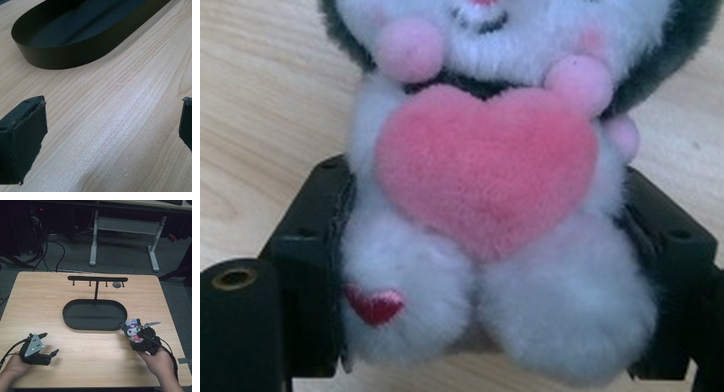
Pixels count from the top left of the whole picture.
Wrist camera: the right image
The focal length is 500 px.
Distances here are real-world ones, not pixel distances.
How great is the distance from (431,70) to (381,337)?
40mm

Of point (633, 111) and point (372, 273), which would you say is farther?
point (633, 111)

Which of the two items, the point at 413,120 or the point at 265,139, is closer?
the point at 413,120

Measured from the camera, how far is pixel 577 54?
0.223 feet

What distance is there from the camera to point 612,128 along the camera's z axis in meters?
0.083

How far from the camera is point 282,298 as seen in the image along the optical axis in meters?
0.067

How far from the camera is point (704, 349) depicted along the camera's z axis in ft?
0.247

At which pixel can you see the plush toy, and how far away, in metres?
(496, 151), 0.065 metres

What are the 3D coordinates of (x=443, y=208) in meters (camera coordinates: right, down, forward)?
(-0.003, 0.002, 0.067)

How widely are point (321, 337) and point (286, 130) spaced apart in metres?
0.092

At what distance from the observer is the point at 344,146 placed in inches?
5.92

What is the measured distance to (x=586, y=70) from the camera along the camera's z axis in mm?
67

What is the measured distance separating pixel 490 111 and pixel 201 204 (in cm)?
11.4

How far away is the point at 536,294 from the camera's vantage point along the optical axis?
70 millimetres

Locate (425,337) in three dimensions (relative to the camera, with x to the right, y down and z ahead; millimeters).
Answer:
(-5, 20, 73)

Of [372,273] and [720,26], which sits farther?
[720,26]

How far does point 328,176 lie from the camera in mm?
94

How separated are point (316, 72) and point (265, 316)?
10.8cm
